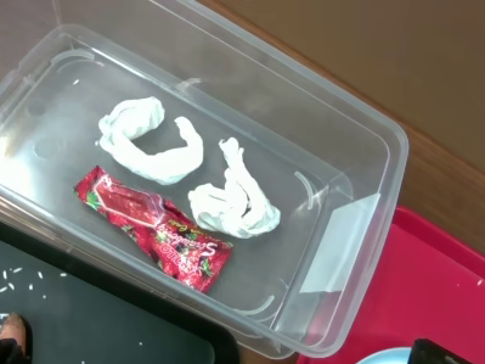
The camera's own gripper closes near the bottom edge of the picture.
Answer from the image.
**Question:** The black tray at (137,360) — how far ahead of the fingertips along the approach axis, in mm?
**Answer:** Looks like 156 millimeters.

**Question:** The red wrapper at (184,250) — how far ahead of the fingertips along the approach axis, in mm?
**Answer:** Looks like 208 millimeters.

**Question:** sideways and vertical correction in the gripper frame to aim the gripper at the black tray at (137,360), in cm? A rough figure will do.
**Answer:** The alignment correction needed for the black tray at (137,360) in the gripper's own frame is 6 centimeters to the left and 16 centimeters down.

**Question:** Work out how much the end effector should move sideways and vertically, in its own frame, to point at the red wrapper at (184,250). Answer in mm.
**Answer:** Shift 27 millimeters to the left and 91 millimeters down.

